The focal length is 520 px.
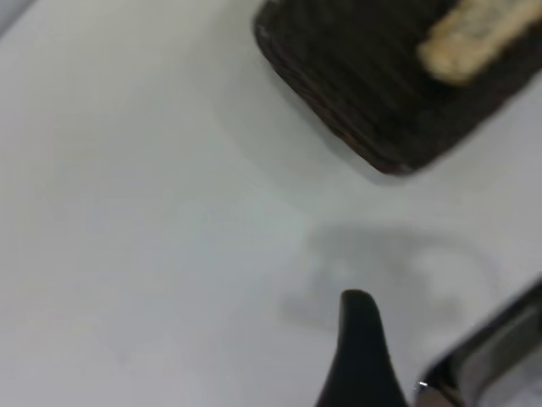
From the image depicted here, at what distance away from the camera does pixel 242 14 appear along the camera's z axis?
0.537 m

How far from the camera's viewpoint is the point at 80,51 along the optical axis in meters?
0.563

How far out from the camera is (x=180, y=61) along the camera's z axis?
546mm

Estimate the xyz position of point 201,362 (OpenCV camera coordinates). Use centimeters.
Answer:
(-7.7, 15.7, 53.4)

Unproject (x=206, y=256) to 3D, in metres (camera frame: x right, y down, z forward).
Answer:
(-0.073, 0.049, 0.537)

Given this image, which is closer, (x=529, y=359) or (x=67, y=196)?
(x=67, y=196)

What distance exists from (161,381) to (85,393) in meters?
0.085

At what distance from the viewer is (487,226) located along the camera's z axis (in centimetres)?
49.6

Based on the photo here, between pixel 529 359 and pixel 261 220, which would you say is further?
pixel 529 359

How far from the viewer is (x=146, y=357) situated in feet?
1.781

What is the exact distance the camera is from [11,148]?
572 mm

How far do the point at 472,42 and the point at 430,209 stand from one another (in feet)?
0.513

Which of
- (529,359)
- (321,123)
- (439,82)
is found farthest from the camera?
(529,359)

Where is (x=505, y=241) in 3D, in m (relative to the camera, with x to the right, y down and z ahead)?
(0.215, 0.030, 0.493)

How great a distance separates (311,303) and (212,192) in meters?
0.151

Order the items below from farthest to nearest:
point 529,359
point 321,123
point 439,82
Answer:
point 529,359 → point 321,123 → point 439,82

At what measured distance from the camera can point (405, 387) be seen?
0.502 meters

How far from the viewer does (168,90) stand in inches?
21.54

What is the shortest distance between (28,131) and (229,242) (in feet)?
0.831

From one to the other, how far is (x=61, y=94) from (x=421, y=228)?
40.4 centimetres

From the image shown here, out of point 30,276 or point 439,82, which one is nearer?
point 439,82

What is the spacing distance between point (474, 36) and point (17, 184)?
48.0cm

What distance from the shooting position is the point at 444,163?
503mm
